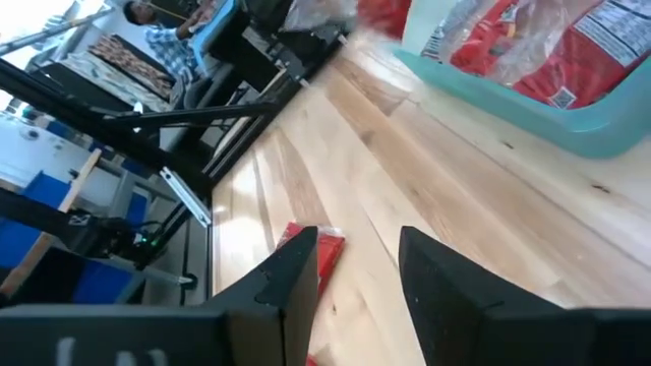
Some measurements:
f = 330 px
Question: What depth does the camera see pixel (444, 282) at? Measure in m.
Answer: Looks like 0.073 m.

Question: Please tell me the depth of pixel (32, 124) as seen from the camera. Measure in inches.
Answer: Approximately 144.4 in.

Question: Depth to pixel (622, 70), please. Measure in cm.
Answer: The camera is 17.6 cm from pixel (622, 70).

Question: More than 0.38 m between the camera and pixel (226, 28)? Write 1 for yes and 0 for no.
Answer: 1

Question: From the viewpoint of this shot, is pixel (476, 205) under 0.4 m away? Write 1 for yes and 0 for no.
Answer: 1

